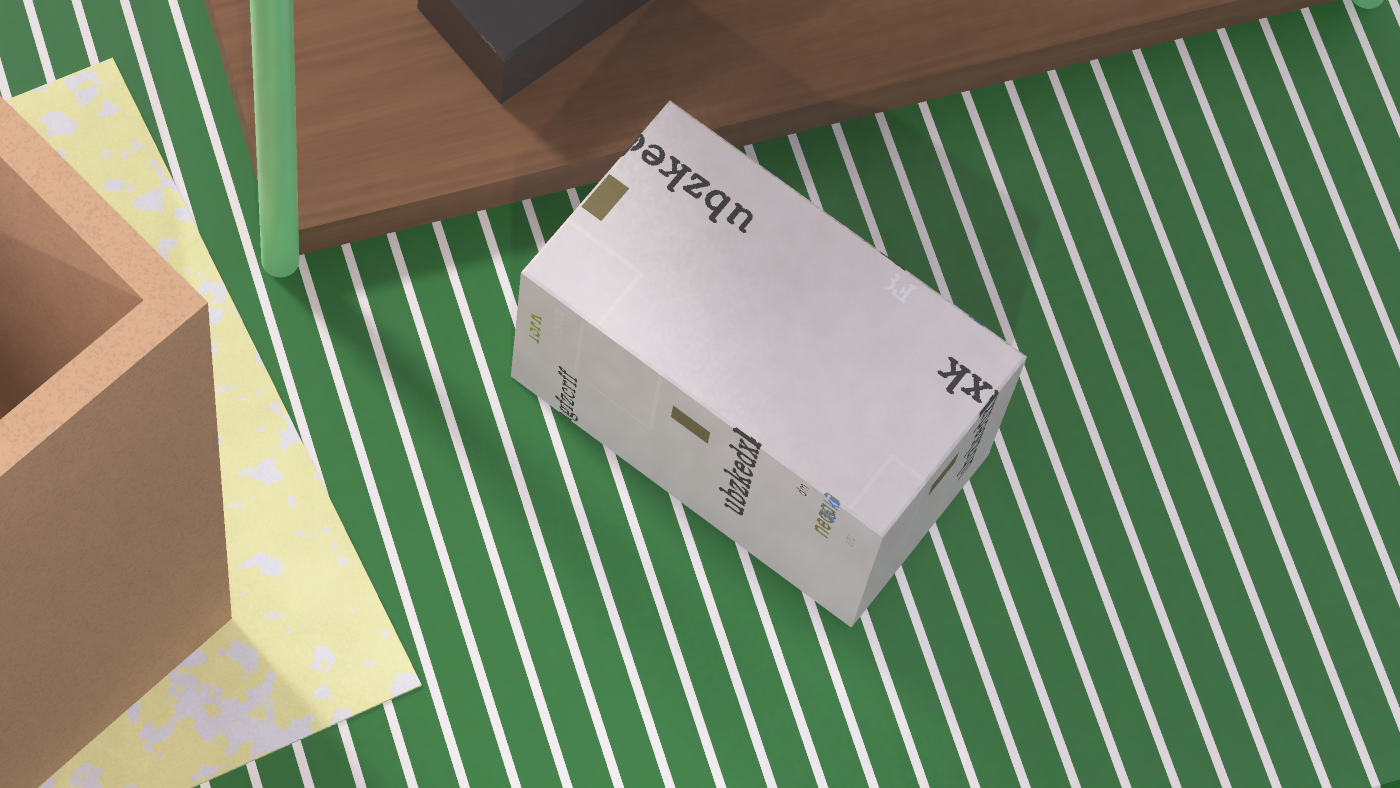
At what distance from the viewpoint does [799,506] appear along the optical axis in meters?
1.116

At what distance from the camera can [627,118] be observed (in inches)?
47.11

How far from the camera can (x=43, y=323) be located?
1.034m

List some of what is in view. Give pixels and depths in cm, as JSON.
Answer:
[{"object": "box", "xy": [761, 362], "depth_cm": 111.0}]

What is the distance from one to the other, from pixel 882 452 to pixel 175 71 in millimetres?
251

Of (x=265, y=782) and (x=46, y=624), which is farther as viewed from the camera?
(x=265, y=782)

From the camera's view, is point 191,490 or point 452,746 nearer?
point 191,490

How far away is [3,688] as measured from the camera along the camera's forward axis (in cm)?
104.0

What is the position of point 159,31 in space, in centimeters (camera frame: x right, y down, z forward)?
(-15.7, -10.5, 121.5)

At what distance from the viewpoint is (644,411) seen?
113.5 cm

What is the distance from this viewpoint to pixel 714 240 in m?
1.122

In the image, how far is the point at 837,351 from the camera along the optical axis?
1.113 metres

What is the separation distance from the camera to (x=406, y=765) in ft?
3.734

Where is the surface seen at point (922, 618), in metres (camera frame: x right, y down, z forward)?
(0.062, 0.062, 1.166)

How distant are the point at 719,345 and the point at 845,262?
42 mm

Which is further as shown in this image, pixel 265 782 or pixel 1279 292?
pixel 1279 292

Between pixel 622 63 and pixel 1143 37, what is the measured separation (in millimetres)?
155

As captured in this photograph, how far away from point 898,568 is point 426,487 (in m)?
0.134
